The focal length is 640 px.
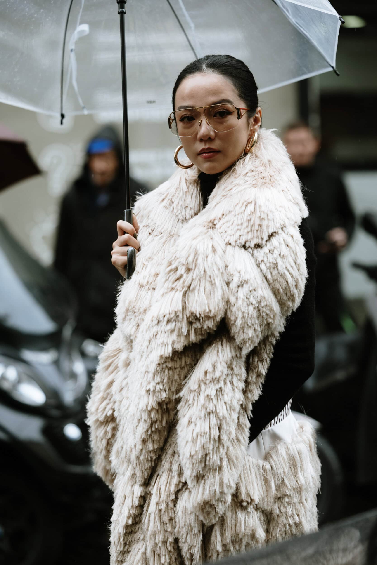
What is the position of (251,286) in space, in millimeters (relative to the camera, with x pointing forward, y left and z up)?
(1559, -152, -11)

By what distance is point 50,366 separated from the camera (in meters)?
3.39

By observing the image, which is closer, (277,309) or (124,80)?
(277,309)

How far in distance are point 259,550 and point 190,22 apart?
178 centimetres

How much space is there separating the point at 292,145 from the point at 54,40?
293 cm

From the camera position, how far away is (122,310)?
70.4 inches

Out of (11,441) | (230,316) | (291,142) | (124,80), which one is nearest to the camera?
(230,316)

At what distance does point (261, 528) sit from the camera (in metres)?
1.67

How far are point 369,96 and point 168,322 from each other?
632 centimetres

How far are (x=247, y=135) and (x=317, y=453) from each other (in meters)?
0.97

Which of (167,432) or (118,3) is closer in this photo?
(167,432)

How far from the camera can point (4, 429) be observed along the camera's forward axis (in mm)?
3137

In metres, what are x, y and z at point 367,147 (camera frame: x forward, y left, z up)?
(7.16, -2.00, 1.51)

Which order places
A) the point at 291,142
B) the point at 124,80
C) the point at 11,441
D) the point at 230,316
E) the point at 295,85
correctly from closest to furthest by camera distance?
the point at 230,316 → the point at 124,80 → the point at 11,441 → the point at 291,142 → the point at 295,85

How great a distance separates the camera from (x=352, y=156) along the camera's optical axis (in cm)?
716

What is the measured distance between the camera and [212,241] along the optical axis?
1619 mm

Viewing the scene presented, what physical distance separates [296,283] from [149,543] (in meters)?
0.76

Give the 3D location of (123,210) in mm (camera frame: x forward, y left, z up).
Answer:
(4867, 495, 542)

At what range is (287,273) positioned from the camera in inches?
62.4

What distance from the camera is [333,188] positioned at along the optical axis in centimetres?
505

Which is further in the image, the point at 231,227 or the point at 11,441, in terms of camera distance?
the point at 11,441

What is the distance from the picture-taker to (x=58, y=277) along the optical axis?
418cm

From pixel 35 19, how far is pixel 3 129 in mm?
1525
